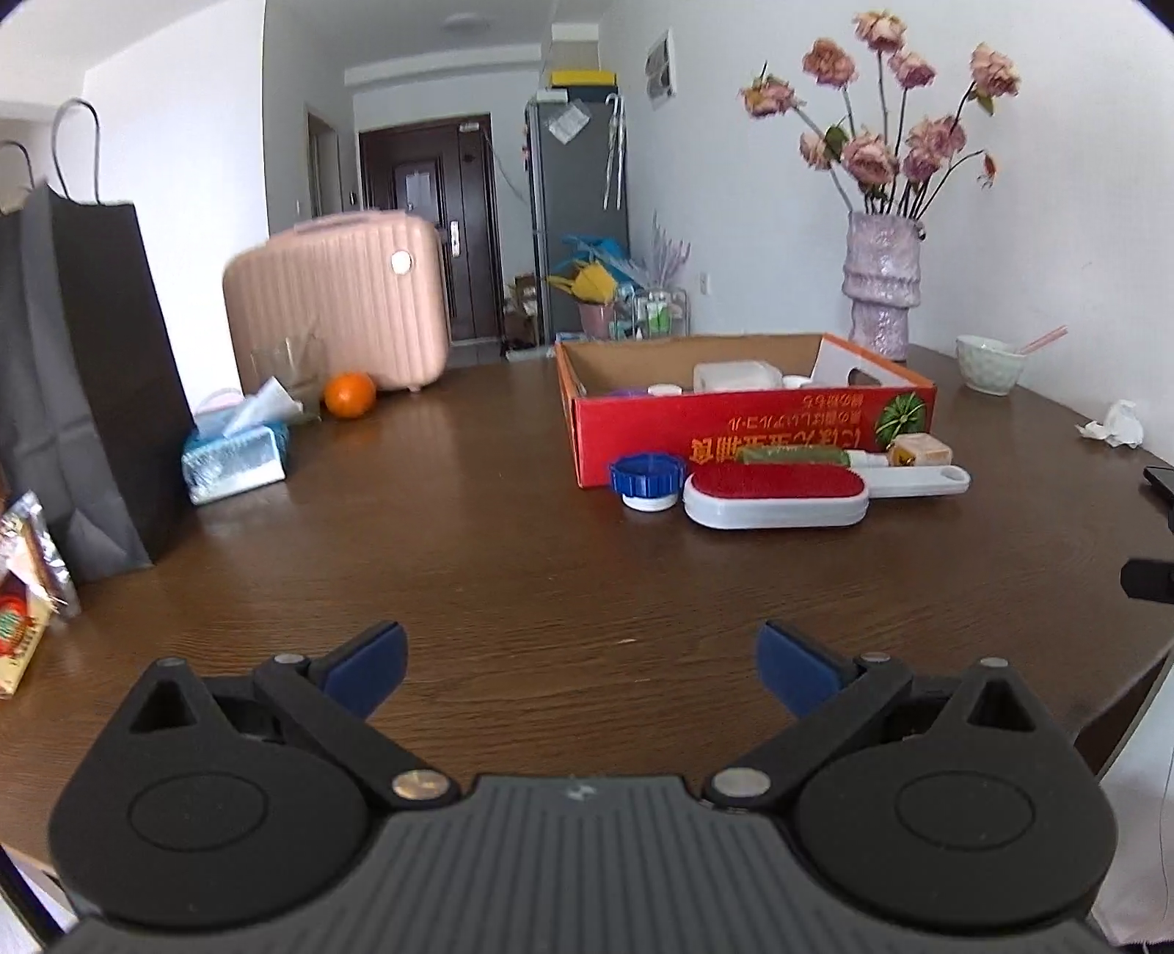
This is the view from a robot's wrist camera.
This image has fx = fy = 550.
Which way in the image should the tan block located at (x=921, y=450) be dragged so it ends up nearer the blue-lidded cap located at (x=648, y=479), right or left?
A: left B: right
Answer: A
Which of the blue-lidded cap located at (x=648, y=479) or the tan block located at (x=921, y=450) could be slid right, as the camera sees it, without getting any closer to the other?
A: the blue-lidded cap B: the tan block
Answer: B
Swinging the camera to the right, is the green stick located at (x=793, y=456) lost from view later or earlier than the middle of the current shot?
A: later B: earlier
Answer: A
